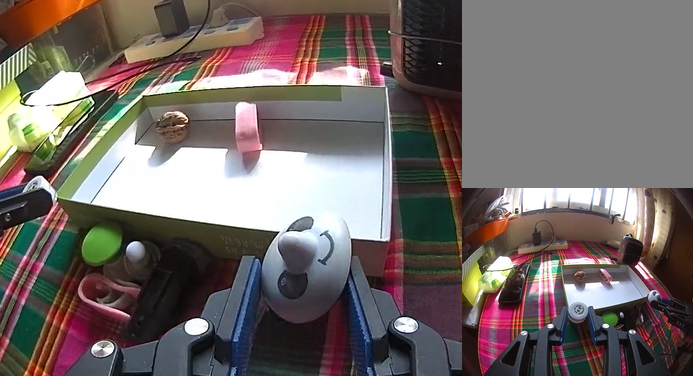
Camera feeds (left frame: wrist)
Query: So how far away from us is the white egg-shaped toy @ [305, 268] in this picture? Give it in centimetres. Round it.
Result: Estimated at 10 centimetres.
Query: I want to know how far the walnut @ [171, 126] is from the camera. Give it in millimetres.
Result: Depth: 285 millimetres.
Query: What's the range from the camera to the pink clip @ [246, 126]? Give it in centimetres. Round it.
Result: It's about 25 centimetres away.
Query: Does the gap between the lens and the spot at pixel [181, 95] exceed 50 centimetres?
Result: No.
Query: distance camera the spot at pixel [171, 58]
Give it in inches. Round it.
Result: Roughly 19 inches.
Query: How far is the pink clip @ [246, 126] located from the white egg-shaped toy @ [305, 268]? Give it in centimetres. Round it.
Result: The distance is about 16 centimetres.
